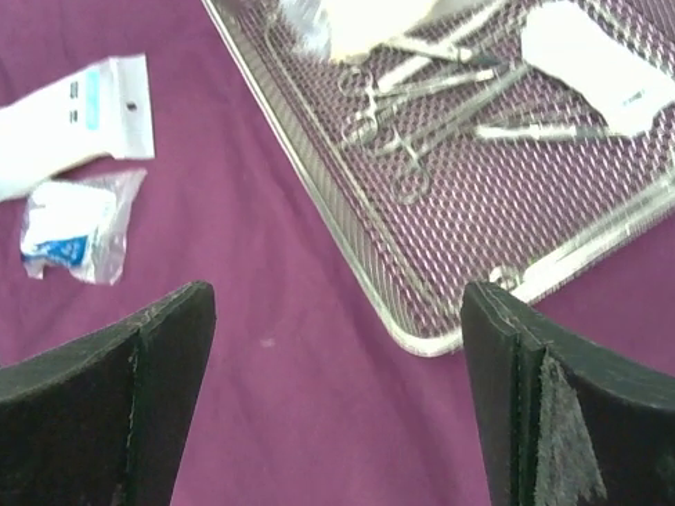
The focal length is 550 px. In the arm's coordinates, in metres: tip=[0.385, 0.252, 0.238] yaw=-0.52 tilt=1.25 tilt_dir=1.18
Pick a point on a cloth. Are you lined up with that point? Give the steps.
Cloth: at (332, 444)
Spot straight below the gripper: (444, 352)
Offset right in the image ~ -0.091 m
Offset up in the image ~ -0.047 m
Image right, in the arm's axes = (cos(yaw), sin(yaw)) = (cos(-0.52), sin(-0.52)) = (0.868, -0.497)
Image up, in the arm's axes = (-sin(yaw), cos(yaw)) = (0.497, 0.868)
Move = offset right * image right + offset up * image up = -0.091 * (0.868, -0.497) + (-0.047) * (0.497, 0.868) = (-0.102, 0.004) m
Target = tip + move = (0.385, 0.252) + (-0.102, 0.004) = (0.283, 0.256) m
Distance to move = sqrt((-0.102)**2 + 0.004**2) = 0.102 m
Lined up (within 0.02 m)? 0.102 >= 0.02, so no
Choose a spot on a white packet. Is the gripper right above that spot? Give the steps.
White packet: at (93, 114)
Spot straight below the gripper: (444, 352)
Offset right in the image ~ -0.297 m
Offset up in the image ~ 0.216 m
Image right, in the arm's axes = (cos(yaw), sin(yaw)) = (cos(-0.52), sin(-0.52)) = (0.868, -0.497)
Image up, in the arm's axes = (-sin(yaw), cos(yaw)) = (0.497, 0.868)
Move = offset right * image right + offset up * image up = -0.297 * (0.868, -0.497) + 0.216 * (0.497, 0.868) = (-0.150, 0.335) m
Target = tip + move = (0.385, 0.252) + (-0.150, 0.335) = (0.235, 0.587) m
Distance to move = sqrt((-0.150)**2 + 0.335**2) = 0.367 m
Lined up (within 0.02 m)? 0.367 >= 0.02, so no
